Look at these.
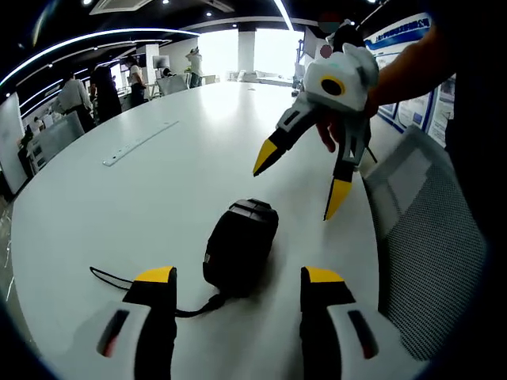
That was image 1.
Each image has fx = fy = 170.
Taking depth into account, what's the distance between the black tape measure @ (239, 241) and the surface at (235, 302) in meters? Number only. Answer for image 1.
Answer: 0.08
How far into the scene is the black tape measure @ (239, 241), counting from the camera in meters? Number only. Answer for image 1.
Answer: 0.12
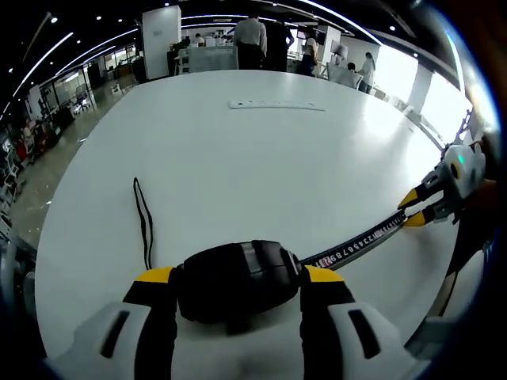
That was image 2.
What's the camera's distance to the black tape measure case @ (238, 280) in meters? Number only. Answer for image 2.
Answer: 0.08
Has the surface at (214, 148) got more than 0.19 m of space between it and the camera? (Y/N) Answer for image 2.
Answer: Y.
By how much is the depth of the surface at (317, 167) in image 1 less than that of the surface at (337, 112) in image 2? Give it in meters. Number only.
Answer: 0.12
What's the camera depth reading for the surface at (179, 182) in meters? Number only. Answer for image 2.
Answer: 0.22
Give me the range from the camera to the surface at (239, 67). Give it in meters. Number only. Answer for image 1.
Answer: 4.60
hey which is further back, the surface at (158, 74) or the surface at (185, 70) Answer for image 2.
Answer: surface at (158, 74)
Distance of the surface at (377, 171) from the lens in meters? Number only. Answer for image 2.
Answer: 0.28
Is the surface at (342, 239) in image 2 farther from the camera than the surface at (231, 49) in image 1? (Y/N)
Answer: N.
